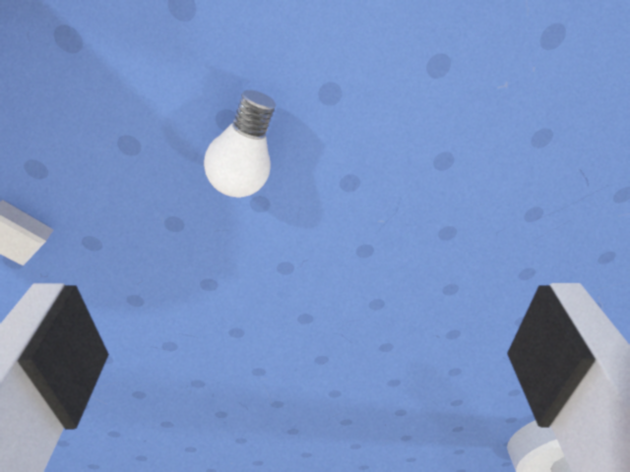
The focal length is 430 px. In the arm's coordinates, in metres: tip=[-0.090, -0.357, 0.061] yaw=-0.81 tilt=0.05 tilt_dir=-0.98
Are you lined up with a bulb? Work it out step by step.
Bulb: at (242, 148)
Going straight down, the gripper lands at: (297, 133)
Offset right in the image ≈ -0.018 m
Offset up in the image ≈ 0.004 m
Image right, in the arm's axes = (cos(yaw), sin(yaw)) = (cos(-0.81), sin(-0.81)) = (0.689, -0.724)
Image up, in the arm's axes = (-sin(yaw), cos(yaw)) = (0.724, 0.689)
Move = offset right * image right + offset up * image up = -0.018 * (0.689, -0.724) + 0.004 * (0.724, 0.689) = (-0.010, 0.016) m
New position = tip + move = (-0.090, -0.357) + (-0.010, 0.016) = (-0.100, -0.341) m
Distance to move = sqrt((-0.010)^2 + 0.016^2) = 0.019 m
Lined up (within 0.02 m)? 0.019 < 0.02, so yes
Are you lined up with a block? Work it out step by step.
Block: at (20, 233)
Going straight down, the gripper lands at: (297, 133)
Offset right in the image ≈ -0.111 m
Offset up in the image ≈ -0.037 m
Image right, in the arm's axes = (cos(yaw), sin(yaw)) = (cos(-0.81), sin(-0.81)) = (0.689, -0.724)
Image up, in the arm's axes = (-sin(yaw), cos(yaw)) = (0.724, 0.689)
Move = offset right * image right + offset up * image up = -0.111 * (0.689, -0.724) + (-0.037) * (0.724, 0.689) = (-0.103, 0.055) m
New position = tip + move = (-0.090, -0.357) + (-0.103, 0.055) = (-0.193, -0.302) m
Distance to move = sqrt((-0.103)^2 + 0.055^2) = 0.117 m
Lined up (within 0.02 m)? 0.117 >= 0.02, so no
